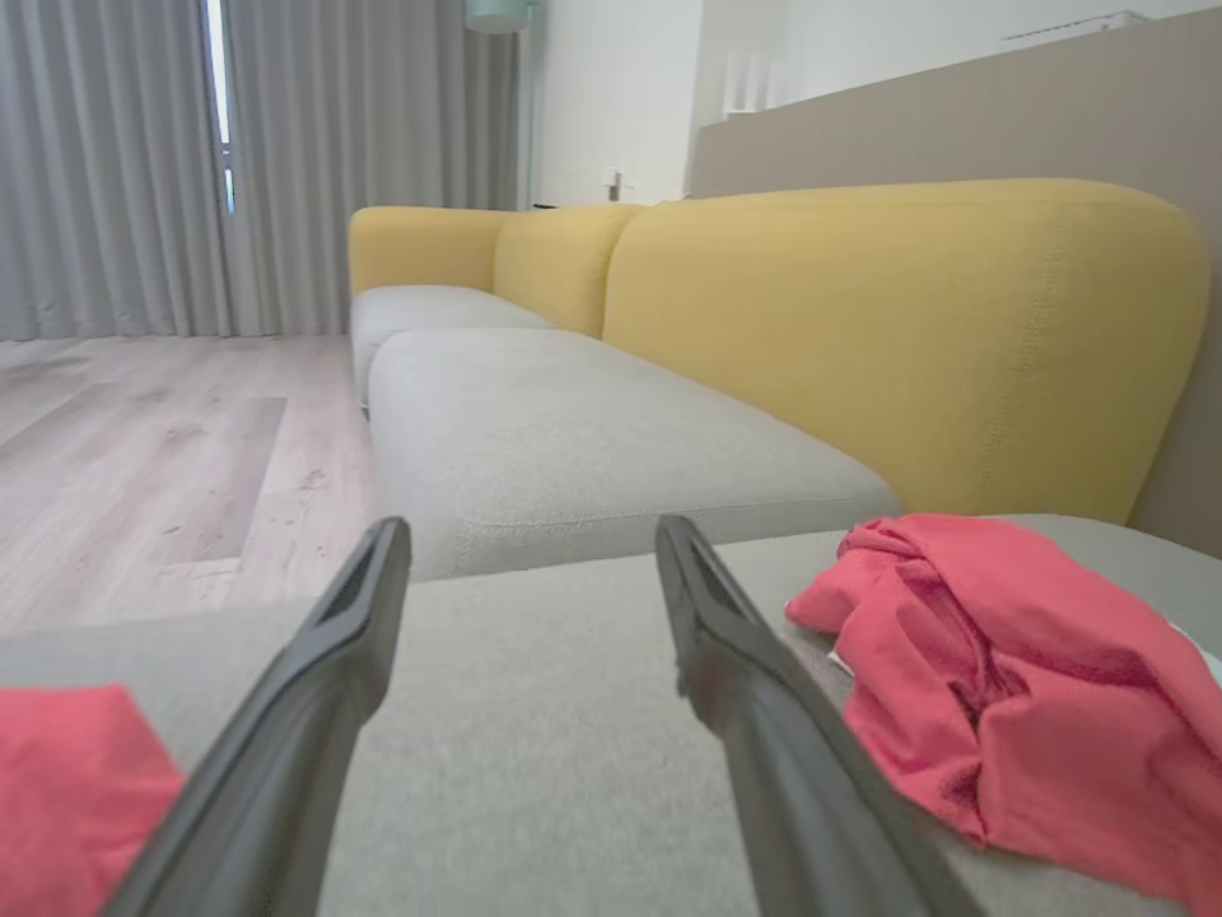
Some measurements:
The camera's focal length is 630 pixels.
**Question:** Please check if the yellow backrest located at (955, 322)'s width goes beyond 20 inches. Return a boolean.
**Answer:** False

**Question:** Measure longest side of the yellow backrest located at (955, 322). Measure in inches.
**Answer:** 43.0

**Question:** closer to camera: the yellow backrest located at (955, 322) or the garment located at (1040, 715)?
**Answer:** garment

